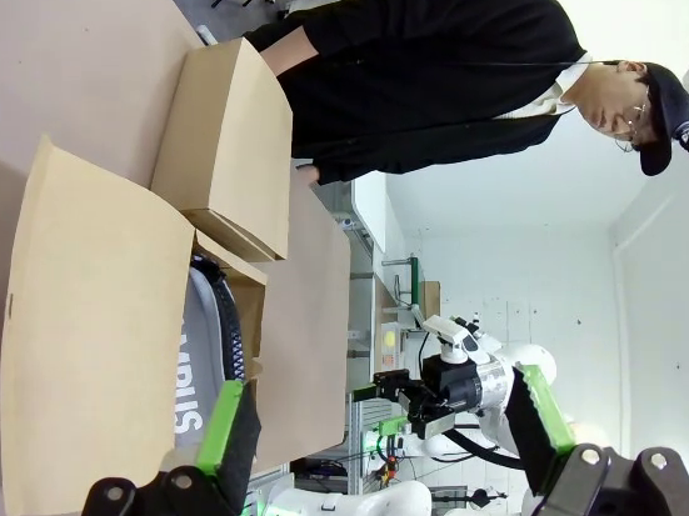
Input: does pixel column 161, row 55 exceed 20cm in distance from the camera
Write 1 for yes and 0 for no.
Output: 1
Input: Please compare pixel column 540, row 479 and pixel column 638, row 279 and say which is nearer to the camera.
Output: pixel column 540, row 479
Input: Compute the depth of pixel column 296, row 275 in camera coordinates. Give it in centimetres. Roughly is fine.
Output: 92
Input: i need the depth for pixel column 360, row 141
Give it in centimetres. Roughly is fine.
Output: 88
